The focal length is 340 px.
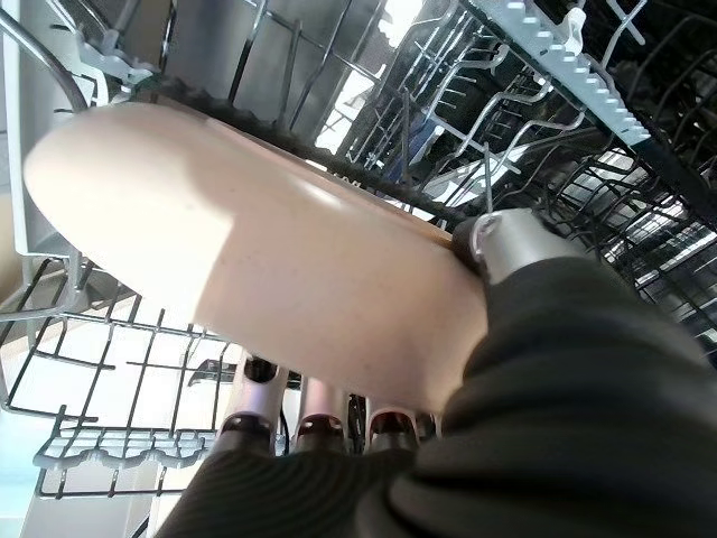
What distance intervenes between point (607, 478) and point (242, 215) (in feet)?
0.24

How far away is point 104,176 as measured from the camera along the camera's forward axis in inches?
2.88

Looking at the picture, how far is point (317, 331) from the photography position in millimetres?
82

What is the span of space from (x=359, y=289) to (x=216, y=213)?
3.6 centimetres

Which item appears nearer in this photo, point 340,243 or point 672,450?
point 672,450

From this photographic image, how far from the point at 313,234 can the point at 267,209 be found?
1.2 centimetres

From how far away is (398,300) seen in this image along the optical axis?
0.270 feet

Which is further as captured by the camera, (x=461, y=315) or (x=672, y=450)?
(x=461, y=315)

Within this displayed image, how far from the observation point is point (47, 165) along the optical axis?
2.93 inches

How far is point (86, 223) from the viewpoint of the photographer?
0.08 meters

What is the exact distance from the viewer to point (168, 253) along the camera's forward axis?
2.99 inches

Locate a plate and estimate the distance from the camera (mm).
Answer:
[257, 257], 76 mm

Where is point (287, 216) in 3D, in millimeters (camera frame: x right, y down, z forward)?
(-14, -13, 77)

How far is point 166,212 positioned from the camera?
0.242 ft

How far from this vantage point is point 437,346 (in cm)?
8.6

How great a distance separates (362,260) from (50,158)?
0.07 metres

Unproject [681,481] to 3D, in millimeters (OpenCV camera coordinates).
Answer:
(36, 22, 37)

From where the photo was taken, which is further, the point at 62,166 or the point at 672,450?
the point at 62,166
